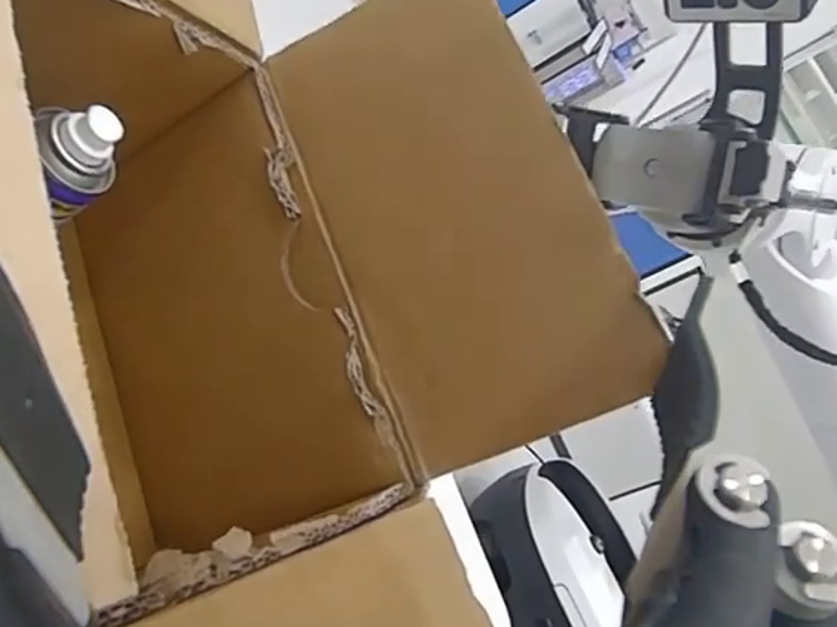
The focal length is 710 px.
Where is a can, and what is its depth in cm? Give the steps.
Pixel: (81, 158)
Edge pixels: (75, 110), (91, 202)
Size in the image = sqrt((91 - 75)^2 + (202 - 110)^2) = 93 px
True size ≈ 4.2 cm
Depth = focal length * true size / size in the image = 710 * 4.2 / 93 = 32.1 cm
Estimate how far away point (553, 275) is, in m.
0.320
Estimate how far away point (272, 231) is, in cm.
36.8
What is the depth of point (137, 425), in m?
0.380
